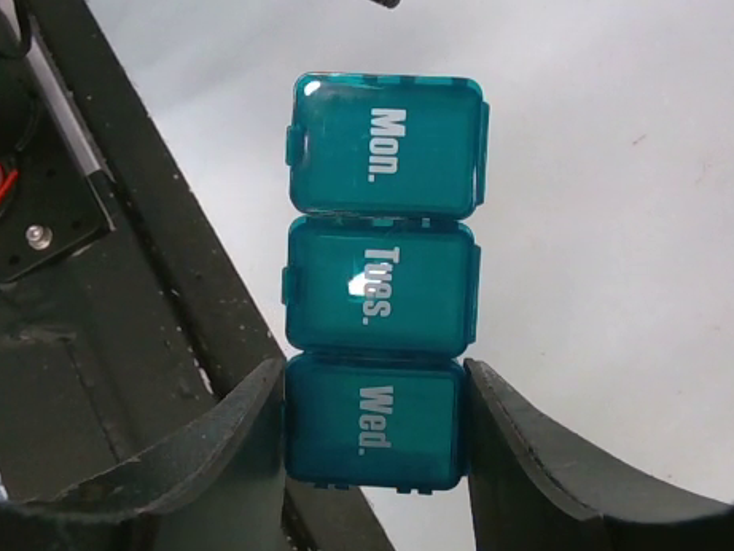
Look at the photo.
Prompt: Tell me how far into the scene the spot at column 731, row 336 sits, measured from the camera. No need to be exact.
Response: 32 cm

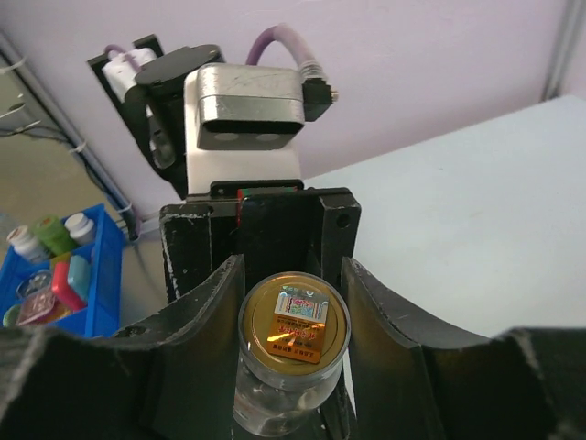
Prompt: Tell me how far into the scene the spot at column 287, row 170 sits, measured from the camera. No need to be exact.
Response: 20 cm

